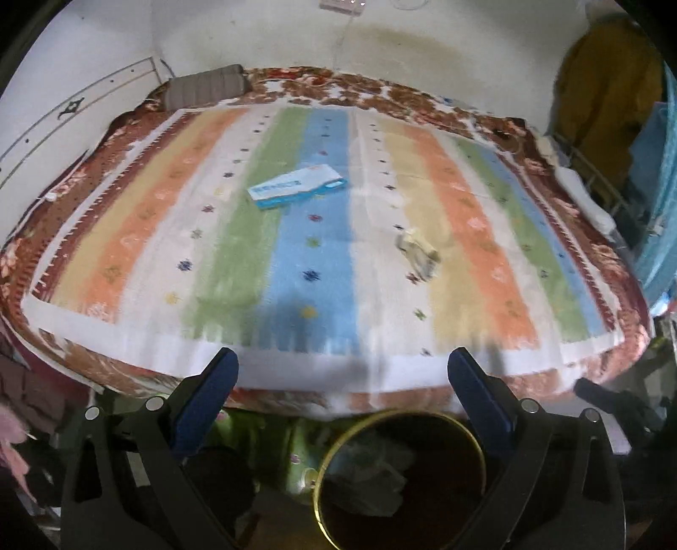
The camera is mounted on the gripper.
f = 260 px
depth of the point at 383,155 Roughly 59.4 cm.
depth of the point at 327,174 Roughly 48.2 cm.
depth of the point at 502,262 Roughly 43.8 cm.
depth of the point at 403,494 Roughly 37.8 cm.
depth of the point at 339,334 Roughly 30.5 cm.
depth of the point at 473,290 Roughly 37.7 cm.
